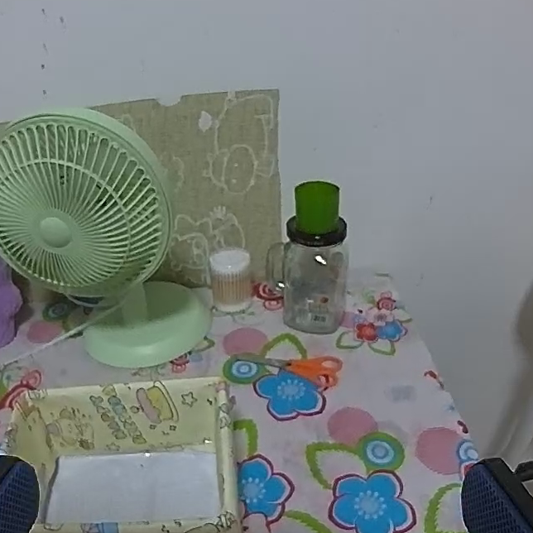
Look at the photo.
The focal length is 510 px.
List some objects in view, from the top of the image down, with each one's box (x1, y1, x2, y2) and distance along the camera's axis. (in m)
1. glass jar: [267, 218, 348, 334]; 0.604 m
2. cotton swab container: [209, 248, 252, 313]; 0.683 m
3. orange scissors: [233, 354, 342, 391]; 0.597 m

